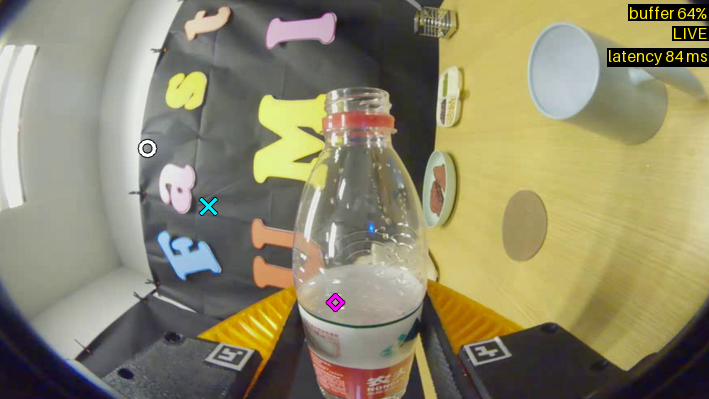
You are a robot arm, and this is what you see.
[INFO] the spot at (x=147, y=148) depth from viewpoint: 997 millimeters.
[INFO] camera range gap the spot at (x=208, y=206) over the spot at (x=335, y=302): 893 millimeters.
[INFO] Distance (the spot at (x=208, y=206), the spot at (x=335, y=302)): 1072 millimeters.
